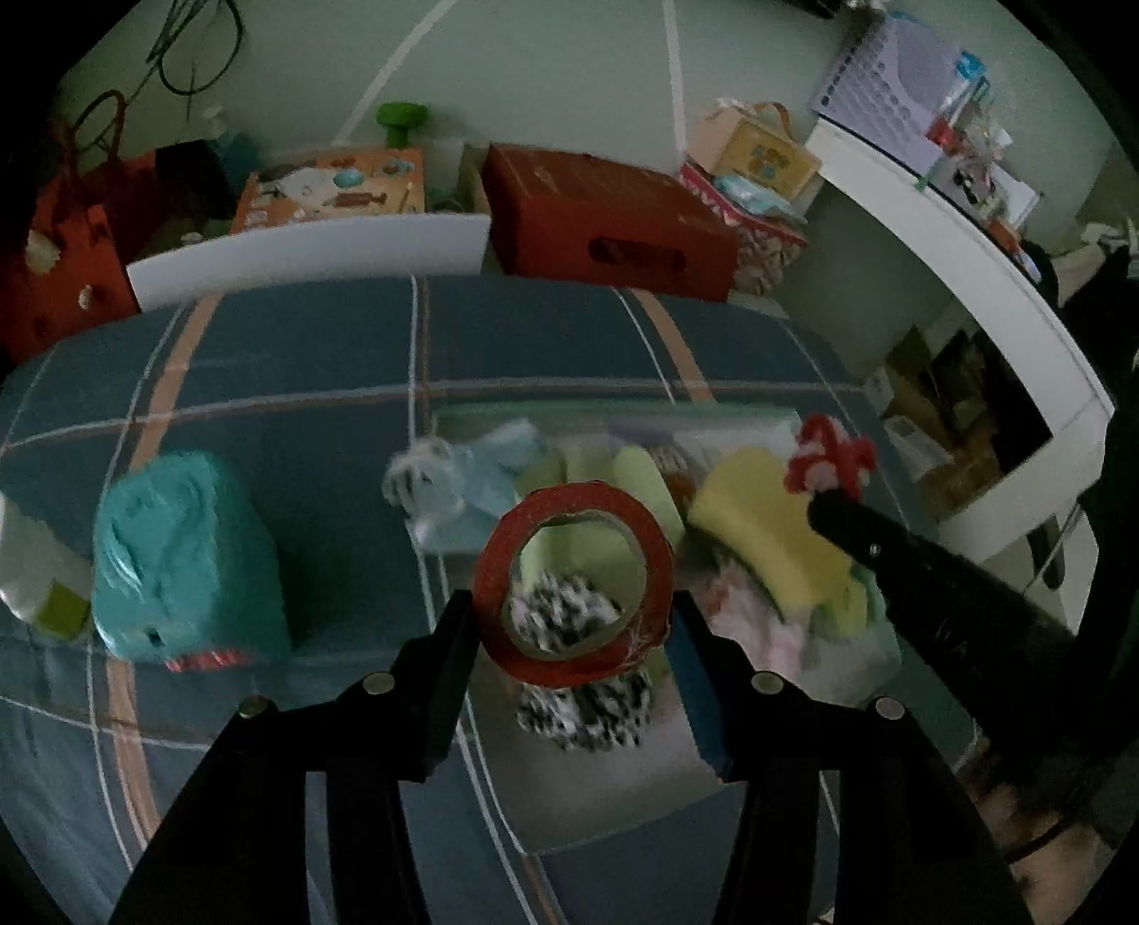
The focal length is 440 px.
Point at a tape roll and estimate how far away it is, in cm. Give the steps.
Position in the image: (579, 499)
Opposite edges: (473, 605), (671, 563)
Apparent size = √((671 − 473)² + (605 − 563)²) = 202 px
Actual size ≈ 5.4 cm
Distance = focal length × actual size ÷ apparent size = 440 × 5.4 ÷ 202 = 11.8 cm
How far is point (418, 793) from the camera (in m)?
0.162
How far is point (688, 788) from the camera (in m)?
0.192
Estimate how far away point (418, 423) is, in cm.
26.7
